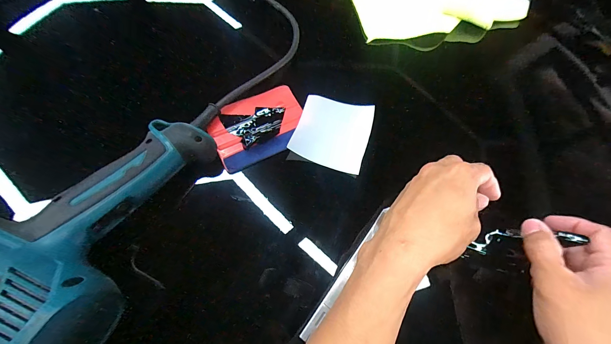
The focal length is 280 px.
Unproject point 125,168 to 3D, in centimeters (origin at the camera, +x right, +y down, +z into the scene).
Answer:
(-14.1, -0.3, 21.6)

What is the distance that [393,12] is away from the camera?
39.8 cm

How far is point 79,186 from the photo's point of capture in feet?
0.67

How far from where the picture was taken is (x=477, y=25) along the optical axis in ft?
1.34

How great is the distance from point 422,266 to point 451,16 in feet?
1.28

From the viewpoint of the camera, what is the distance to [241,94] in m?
0.30

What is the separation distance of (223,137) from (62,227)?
142 mm

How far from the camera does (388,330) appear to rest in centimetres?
17.4

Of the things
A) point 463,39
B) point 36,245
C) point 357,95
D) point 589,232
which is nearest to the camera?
point 36,245

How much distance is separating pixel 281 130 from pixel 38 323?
217mm

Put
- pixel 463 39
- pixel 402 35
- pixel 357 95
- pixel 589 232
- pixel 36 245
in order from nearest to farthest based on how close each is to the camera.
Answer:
1. pixel 36 245
2. pixel 589 232
3. pixel 402 35
4. pixel 463 39
5. pixel 357 95

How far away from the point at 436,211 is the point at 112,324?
252 mm

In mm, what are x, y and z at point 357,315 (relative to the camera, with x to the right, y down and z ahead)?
(33, 92, 176)

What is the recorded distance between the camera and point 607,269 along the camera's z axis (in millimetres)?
195

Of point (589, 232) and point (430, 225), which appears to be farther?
point (589, 232)

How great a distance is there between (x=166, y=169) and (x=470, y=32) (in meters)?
0.46

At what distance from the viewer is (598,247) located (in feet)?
0.69

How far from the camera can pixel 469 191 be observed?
20.3 centimetres

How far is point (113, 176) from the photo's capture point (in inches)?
8.19

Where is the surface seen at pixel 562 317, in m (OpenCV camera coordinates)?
(0.174, 0.098, 0.187)

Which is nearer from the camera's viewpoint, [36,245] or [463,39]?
[36,245]

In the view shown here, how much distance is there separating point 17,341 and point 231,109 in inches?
8.49

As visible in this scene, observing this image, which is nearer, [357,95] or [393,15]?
[393,15]
